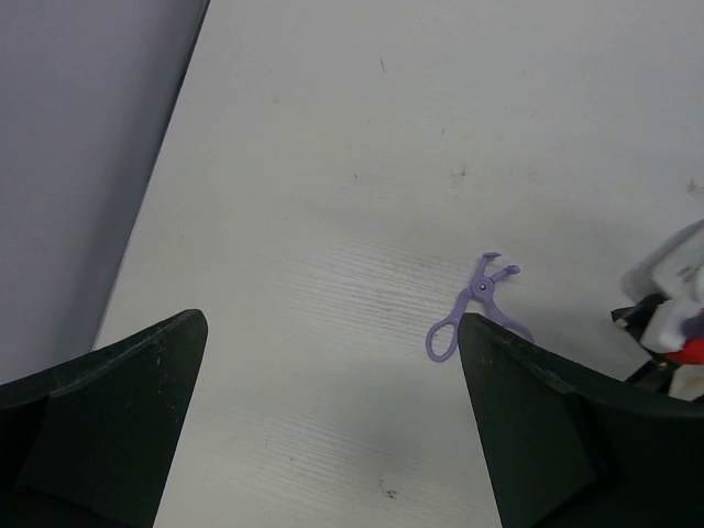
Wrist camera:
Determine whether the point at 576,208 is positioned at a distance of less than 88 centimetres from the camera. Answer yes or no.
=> Yes
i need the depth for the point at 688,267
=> Roughly 15.5 centimetres
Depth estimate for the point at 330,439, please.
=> Roughly 34.9 centimetres
